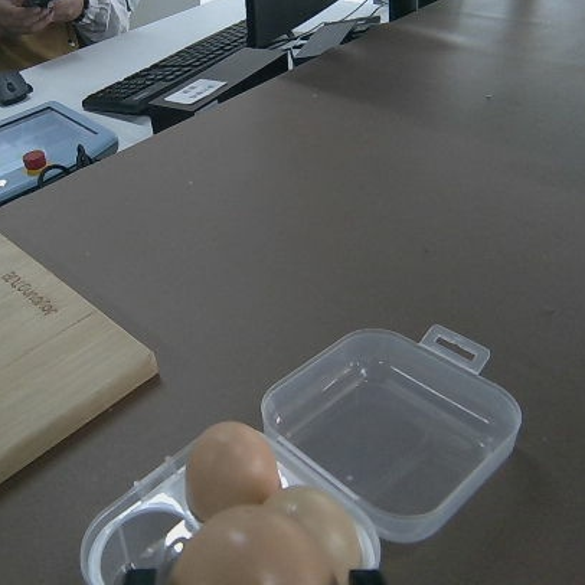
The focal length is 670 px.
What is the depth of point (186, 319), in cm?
46.4
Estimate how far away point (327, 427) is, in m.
0.36
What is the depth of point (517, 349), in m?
0.39
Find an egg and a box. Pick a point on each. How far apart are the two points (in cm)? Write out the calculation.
Egg: pixel (229, 473), depth ≈ 26.1 cm
Box: pixel (389, 422), depth ≈ 35.9 cm
Gap across the image ≈ 8.9 cm
Depth gap = 35.9 - 26.1 = 9.8 cm
Total distance = sqrt(gap across the image^2 + depth gap^2) = sqrt(8.9^2 + 9.8^2) = 13.2 cm
